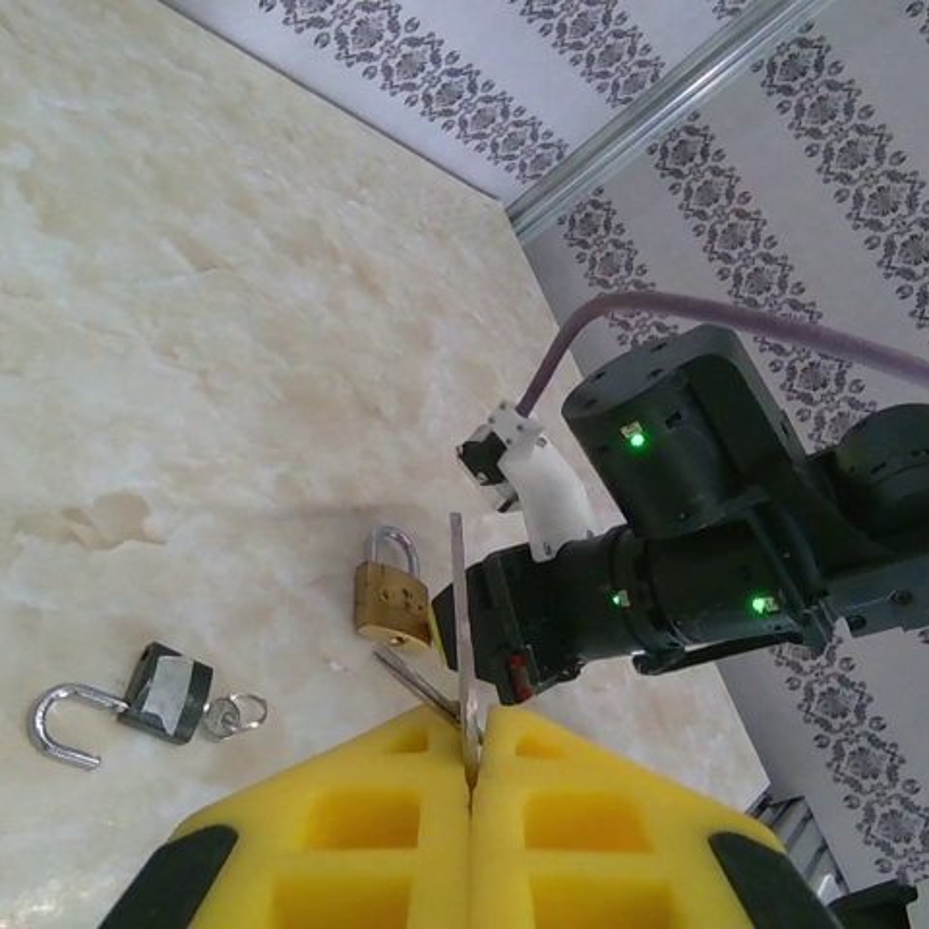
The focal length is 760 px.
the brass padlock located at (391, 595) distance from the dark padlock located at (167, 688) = 14.6 cm.
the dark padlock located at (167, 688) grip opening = 3.1 cm.
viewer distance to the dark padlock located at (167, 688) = 29.5 cm.
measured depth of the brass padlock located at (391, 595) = 41.9 cm.
